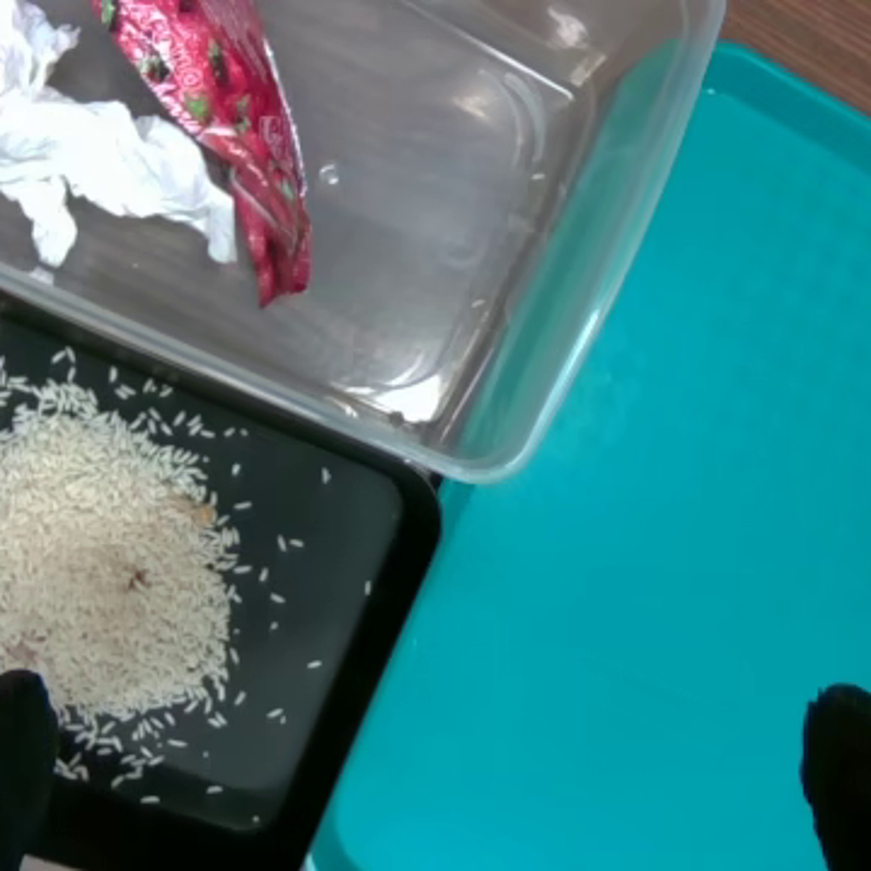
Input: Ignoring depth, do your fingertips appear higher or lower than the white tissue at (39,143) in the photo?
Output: lower
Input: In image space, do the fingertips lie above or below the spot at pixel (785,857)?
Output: above
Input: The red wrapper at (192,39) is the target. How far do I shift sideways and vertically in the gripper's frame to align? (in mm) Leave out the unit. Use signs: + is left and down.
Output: (87, -77)
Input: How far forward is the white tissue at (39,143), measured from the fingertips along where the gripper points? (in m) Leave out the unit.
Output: 0.222
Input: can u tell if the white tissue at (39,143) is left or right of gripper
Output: left
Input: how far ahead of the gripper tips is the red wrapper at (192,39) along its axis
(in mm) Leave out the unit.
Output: 245
